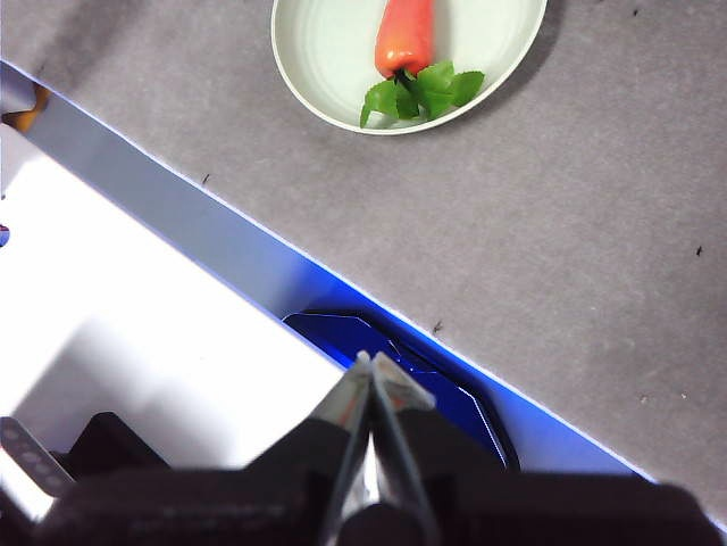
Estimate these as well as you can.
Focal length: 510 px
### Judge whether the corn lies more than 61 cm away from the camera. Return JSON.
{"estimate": null}

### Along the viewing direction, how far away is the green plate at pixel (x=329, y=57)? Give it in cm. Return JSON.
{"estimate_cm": 40.2}

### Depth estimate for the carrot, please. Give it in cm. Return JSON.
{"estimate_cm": 34.6}

